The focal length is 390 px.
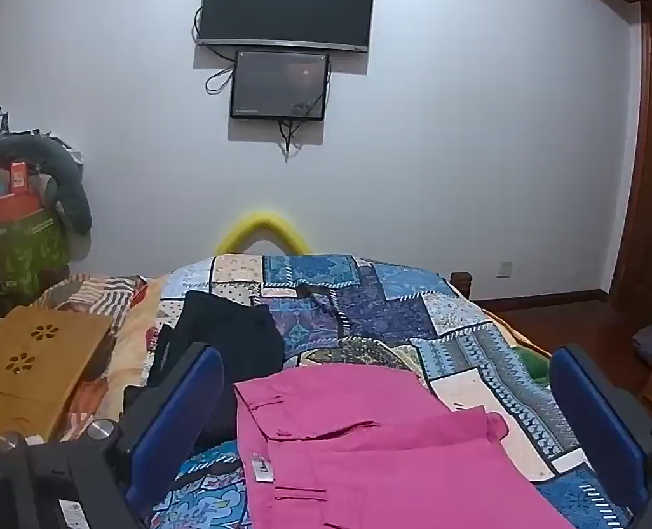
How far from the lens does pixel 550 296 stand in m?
2.10

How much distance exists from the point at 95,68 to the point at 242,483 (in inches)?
70.06

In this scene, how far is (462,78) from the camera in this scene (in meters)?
1.60

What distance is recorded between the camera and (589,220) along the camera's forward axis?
1.98 m

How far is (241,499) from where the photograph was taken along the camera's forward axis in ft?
1.07

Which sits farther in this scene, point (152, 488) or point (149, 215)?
point (149, 215)

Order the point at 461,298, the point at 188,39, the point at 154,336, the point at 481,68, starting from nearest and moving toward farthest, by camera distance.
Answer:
the point at 154,336 → the point at 461,298 → the point at 188,39 → the point at 481,68

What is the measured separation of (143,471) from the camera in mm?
72

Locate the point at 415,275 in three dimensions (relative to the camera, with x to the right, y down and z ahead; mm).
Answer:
(236, 29, 1013)

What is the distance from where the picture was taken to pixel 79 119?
1441mm

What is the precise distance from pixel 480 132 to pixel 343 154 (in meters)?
0.69

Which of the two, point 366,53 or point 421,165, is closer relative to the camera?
point 366,53

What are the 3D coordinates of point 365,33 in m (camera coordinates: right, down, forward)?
(0.139, -0.967, 1.429)

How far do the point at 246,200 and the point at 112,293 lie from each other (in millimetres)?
796

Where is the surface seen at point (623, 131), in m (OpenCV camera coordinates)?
(1.830, -0.814, 1.805)

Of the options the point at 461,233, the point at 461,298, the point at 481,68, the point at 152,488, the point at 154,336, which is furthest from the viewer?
the point at 461,233

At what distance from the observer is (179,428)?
90 millimetres

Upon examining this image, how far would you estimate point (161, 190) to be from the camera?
5.282 ft

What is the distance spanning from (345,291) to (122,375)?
54.9 cm

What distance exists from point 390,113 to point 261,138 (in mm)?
580

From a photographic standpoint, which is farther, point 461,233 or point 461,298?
point 461,233

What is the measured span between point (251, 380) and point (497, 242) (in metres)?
1.71

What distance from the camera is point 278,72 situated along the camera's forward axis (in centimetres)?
144.1
